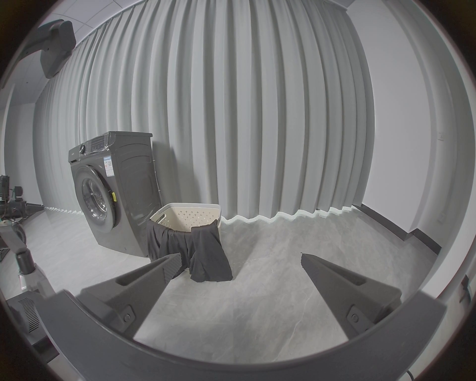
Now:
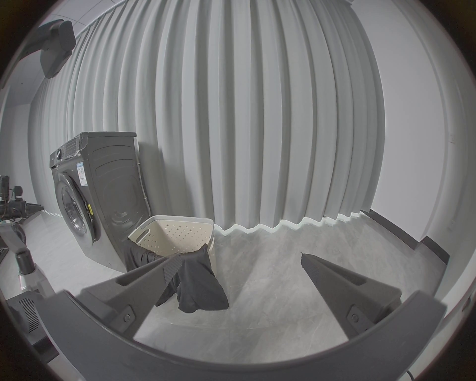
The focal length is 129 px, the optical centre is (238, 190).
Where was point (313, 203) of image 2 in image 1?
[307, 197]
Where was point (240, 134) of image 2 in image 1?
[242, 136]
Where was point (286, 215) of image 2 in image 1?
[283, 207]
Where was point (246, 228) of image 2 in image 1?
[246, 218]
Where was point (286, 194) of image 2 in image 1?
[282, 188]
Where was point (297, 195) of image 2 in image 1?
[291, 189]
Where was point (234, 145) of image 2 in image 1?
[237, 145]
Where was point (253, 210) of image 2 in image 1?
[253, 202]
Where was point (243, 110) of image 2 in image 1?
[244, 115]
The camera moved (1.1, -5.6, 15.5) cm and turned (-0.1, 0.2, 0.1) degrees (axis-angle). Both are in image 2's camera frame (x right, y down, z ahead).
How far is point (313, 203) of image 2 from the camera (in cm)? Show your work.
In image 1: (307, 197)
Lens distortion: too large to triangulate
Depth by eye: about 106.6 cm
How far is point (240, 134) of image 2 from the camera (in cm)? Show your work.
In image 1: (242, 136)
Lens distortion: small
Without the rotation = (242, 136) rotated by (0.1, -0.2, -0.1) degrees = (241, 136)
Disparity in y = 136 - 134 = 2 px, too small to triangulate
Depth by eye: about 86.8 cm
